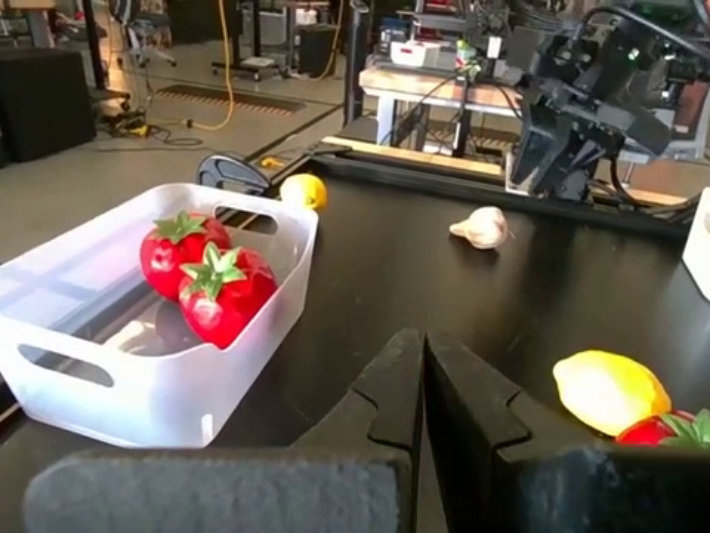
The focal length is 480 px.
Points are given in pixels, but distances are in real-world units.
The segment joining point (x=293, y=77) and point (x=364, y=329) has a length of 5.66 meters.
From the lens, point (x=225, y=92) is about 5.03 meters away.
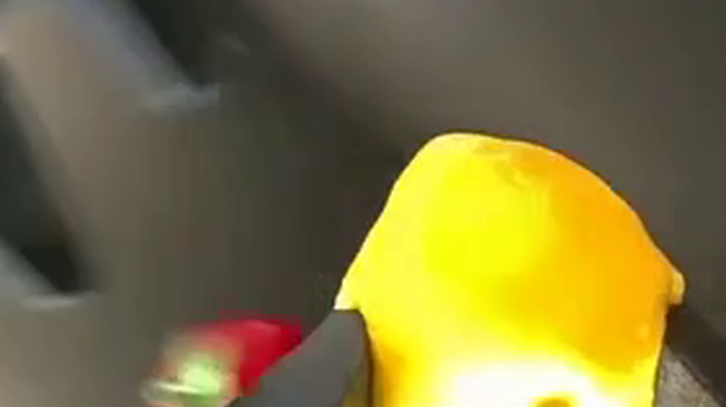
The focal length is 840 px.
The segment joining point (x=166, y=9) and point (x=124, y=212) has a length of 0.31 meters.
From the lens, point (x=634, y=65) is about 0.30 meters away.
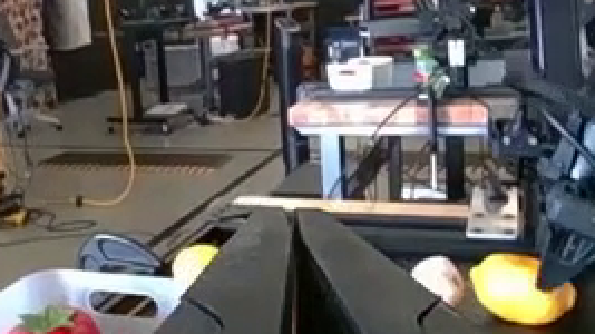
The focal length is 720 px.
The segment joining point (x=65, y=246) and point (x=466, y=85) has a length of 2.40 meters.
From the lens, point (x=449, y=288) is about 0.63 meters away.
